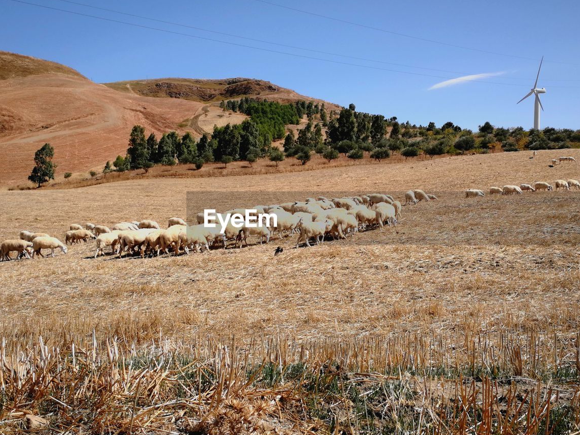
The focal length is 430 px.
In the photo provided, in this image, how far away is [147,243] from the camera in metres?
16.4

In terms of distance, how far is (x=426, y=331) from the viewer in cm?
648

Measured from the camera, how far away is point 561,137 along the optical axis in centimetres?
6062

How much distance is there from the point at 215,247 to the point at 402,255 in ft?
25.6

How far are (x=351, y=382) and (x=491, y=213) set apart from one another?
53.3 feet

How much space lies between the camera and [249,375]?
467 cm

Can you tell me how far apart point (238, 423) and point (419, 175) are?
41528 millimetres

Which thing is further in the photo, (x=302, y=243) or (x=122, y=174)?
(x=122, y=174)

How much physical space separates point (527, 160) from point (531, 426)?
43.7 metres

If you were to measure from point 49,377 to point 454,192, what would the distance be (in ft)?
104

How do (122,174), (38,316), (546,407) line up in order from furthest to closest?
1. (122,174)
2. (38,316)
3. (546,407)

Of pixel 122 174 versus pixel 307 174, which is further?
pixel 122 174

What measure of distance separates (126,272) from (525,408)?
11.9m

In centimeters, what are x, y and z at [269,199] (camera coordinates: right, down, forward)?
(-166, -142, 3354)

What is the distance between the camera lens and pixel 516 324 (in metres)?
6.96

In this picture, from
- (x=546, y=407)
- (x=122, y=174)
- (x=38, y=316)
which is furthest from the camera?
(x=122, y=174)

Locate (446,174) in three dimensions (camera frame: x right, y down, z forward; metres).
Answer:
(14.81, -4.01, 40.44)

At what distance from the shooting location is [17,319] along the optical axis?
8785mm

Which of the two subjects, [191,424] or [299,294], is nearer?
[191,424]

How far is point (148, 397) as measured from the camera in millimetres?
4065

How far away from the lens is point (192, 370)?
183 inches

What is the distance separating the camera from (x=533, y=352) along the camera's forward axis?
5.07 meters

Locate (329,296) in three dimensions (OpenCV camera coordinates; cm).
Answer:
(90, 179, 971)
